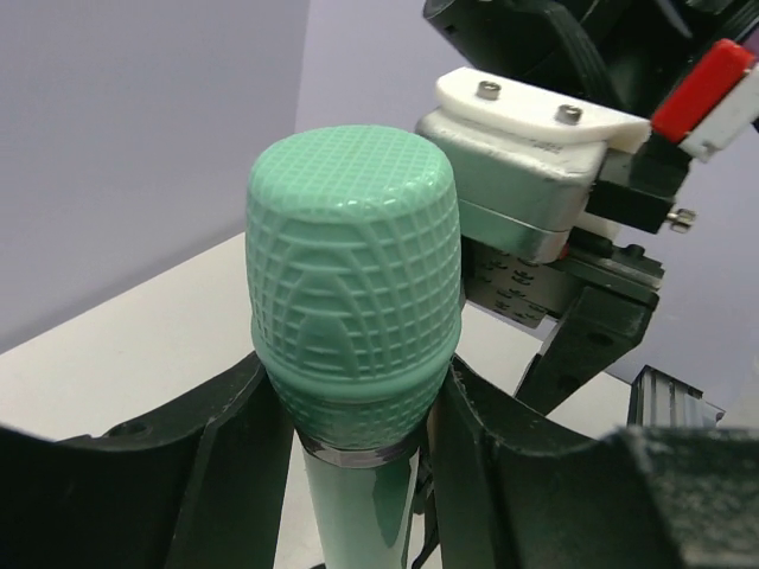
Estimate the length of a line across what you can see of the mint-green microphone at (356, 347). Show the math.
True span ≈ 4.0 cm
Edges: (255, 347), (454, 347)
Span in pixels = 454 - 255 = 199 px
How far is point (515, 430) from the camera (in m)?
0.075
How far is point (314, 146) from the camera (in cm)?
8.6
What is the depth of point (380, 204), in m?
0.069
